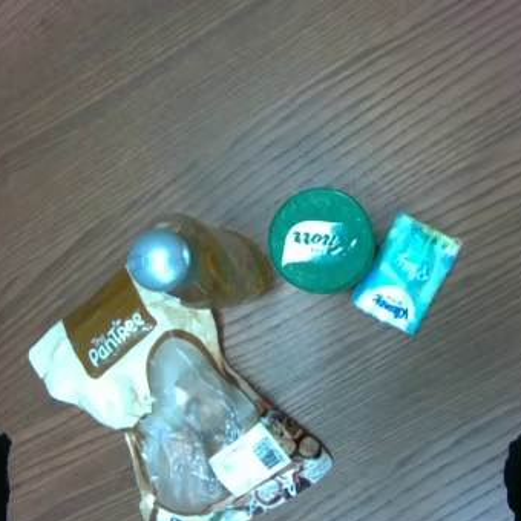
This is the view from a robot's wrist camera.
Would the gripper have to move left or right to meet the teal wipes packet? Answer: Right.
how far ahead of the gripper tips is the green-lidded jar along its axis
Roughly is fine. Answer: 21 cm.
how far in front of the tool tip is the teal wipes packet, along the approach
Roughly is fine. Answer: 25 cm.
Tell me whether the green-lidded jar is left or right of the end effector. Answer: Right.
